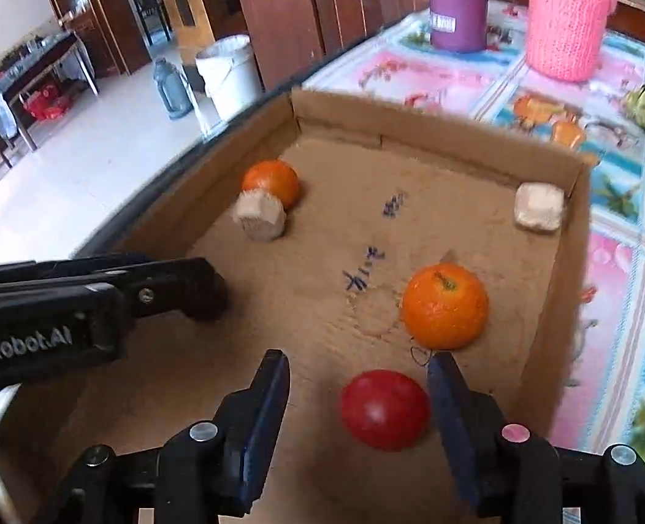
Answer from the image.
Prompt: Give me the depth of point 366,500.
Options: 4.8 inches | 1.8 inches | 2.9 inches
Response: 4.8 inches

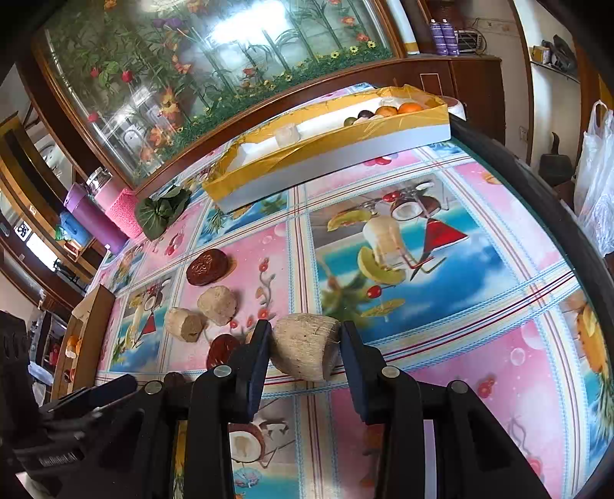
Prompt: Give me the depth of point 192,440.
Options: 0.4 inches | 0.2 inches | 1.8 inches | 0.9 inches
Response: 1.8 inches

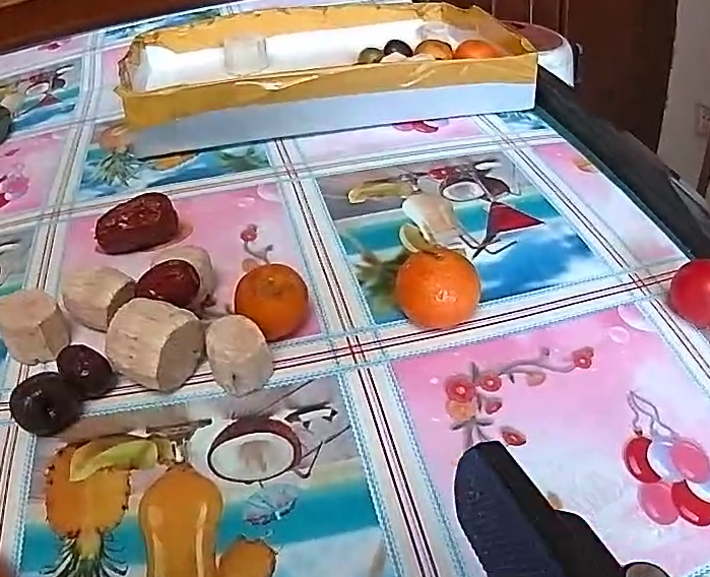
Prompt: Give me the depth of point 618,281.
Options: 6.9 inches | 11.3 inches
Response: 11.3 inches

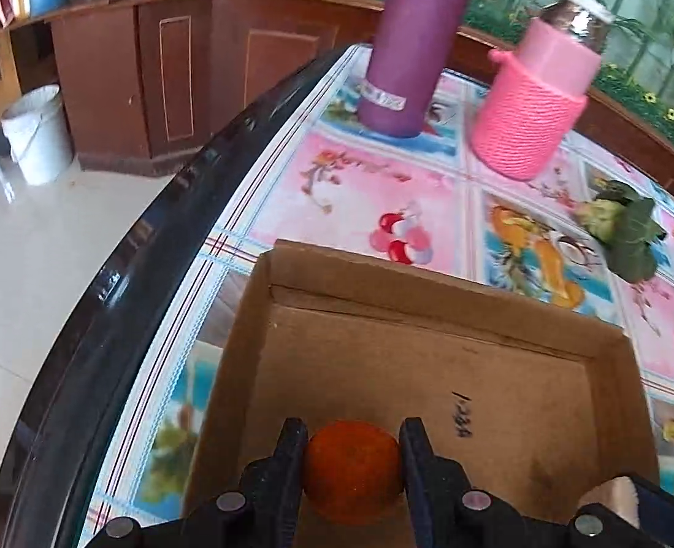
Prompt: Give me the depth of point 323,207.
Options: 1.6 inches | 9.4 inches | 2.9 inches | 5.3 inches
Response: 9.4 inches

